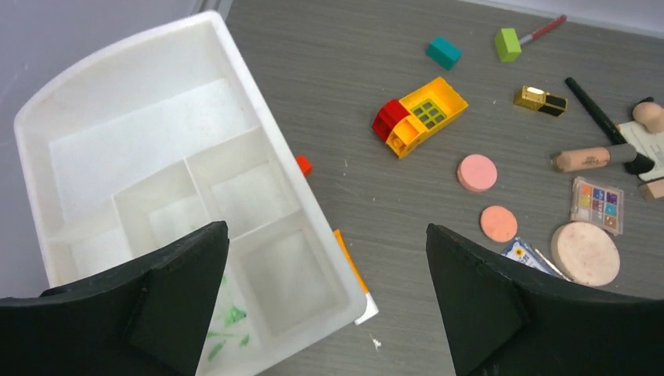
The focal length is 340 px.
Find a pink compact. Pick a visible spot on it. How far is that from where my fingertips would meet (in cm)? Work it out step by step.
Where the fingertips would meet: pixel (326, 230), depth ≈ 14.9 cm
Pink compact: pixel (476, 171), depth ≈ 48.9 cm
Forward = object depth - fingertip depth = 48.9 - 14.9 = 34.0 cm
Right of the fingertips ≈ 21.2 cm
Down from the fingertips ≈ -4.4 cm
Total distance = √(forward² + right² + down²) = √(34.0² + 21.2² + (-4.4)²) = 40.3 cm
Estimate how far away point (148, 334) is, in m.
0.083
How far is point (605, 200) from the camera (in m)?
0.498
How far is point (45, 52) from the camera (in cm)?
34.2
